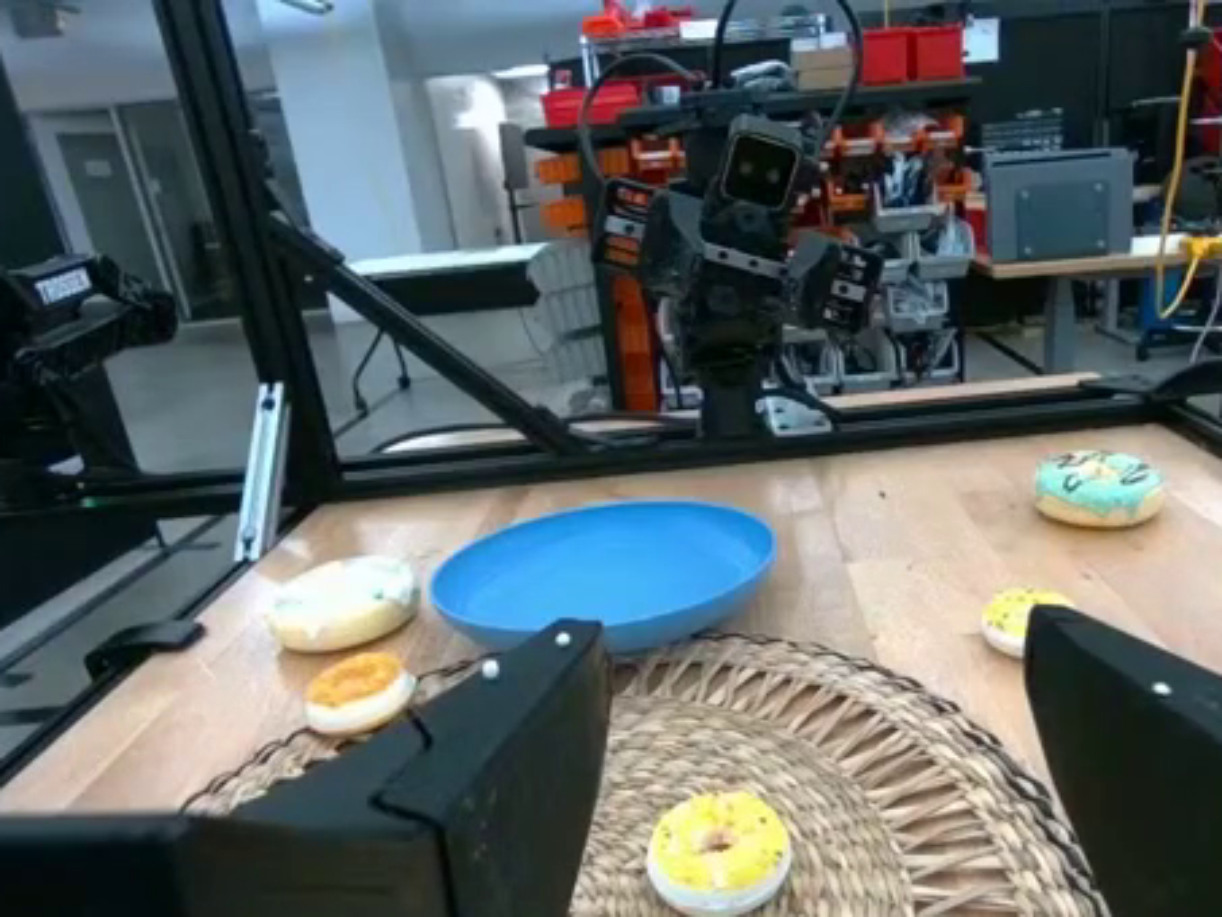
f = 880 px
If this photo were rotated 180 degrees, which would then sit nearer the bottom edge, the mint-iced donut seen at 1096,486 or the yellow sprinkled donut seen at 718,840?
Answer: The mint-iced donut.
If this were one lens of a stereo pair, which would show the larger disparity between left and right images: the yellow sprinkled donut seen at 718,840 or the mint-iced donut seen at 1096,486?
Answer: The yellow sprinkled donut.
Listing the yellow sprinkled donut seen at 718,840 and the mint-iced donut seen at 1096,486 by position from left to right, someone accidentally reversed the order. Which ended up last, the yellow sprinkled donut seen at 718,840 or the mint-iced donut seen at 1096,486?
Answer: The yellow sprinkled donut.
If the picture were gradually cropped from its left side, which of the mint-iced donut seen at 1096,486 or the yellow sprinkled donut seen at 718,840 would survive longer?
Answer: The mint-iced donut.
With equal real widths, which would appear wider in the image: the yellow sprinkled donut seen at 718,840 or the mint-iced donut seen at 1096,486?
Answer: The yellow sprinkled donut.
